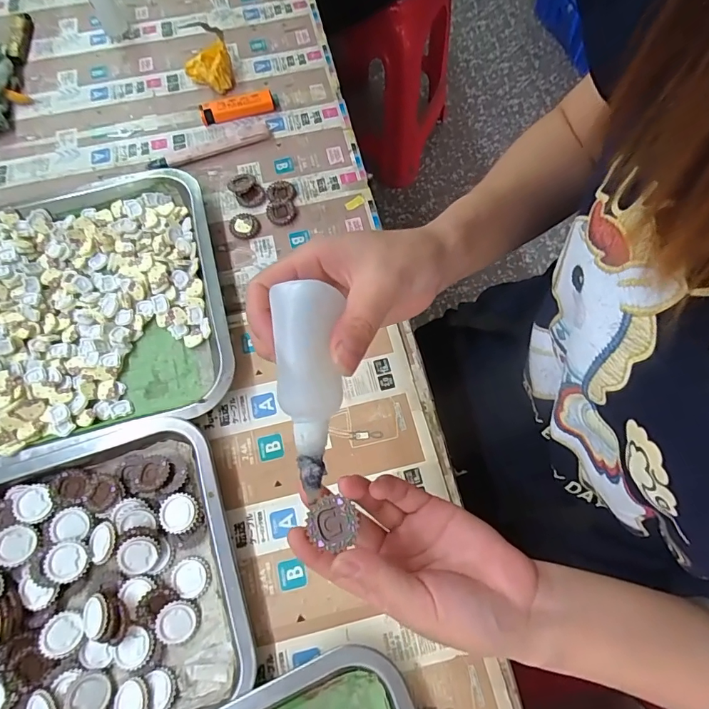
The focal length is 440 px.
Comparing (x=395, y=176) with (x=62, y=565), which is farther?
(x=395, y=176)

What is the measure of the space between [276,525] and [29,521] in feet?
0.59

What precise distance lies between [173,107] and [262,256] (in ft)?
0.74

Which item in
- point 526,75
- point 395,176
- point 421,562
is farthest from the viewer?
point 526,75

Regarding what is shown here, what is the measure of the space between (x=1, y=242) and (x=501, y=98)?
1.56 metres

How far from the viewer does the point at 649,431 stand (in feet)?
0.60

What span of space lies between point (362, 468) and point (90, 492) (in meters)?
0.21

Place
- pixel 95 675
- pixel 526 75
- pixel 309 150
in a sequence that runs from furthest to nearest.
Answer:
pixel 526 75 > pixel 309 150 > pixel 95 675

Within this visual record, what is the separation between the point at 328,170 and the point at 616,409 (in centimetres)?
37.1

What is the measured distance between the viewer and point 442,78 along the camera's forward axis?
1343mm

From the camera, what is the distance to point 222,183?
0.46m

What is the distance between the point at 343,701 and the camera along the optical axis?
298 millimetres

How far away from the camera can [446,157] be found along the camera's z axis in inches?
55.23

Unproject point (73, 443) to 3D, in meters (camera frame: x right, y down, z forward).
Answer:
(-0.218, 0.069, 0.344)

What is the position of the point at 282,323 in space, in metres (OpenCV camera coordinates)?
(-0.032, -0.014, 0.195)

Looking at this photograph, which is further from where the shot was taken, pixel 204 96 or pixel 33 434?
pixel 204 96

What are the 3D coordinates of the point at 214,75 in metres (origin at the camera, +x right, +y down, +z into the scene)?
(-0.155, -0.309, 0.489)

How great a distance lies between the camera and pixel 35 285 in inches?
15.71

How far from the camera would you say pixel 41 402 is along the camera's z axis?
1.184 ft

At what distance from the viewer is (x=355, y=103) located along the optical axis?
1.59 m

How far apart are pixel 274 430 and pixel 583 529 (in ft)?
0.82

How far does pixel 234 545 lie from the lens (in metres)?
0.34

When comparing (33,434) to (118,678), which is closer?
(118,678)
